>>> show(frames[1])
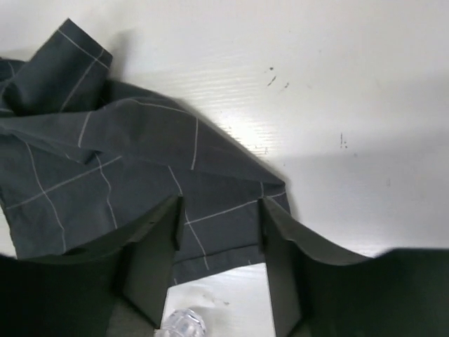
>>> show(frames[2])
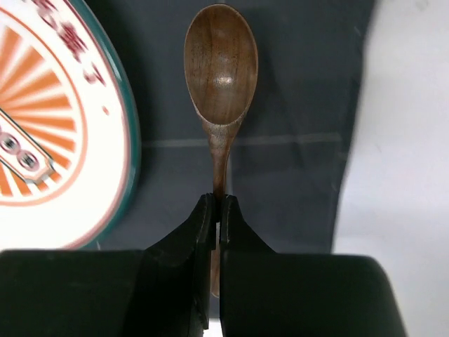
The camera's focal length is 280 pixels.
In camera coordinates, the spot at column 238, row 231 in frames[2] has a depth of 9.4 centimeters.
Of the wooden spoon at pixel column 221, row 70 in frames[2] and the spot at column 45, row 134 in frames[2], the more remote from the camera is the spot at column 45, row 134 in frames[2].
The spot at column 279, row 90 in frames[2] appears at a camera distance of 15.0 centimeters.
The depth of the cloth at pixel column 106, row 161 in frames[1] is 31.8 centimeters.
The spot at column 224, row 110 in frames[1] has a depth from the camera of 27.4 centimeters.
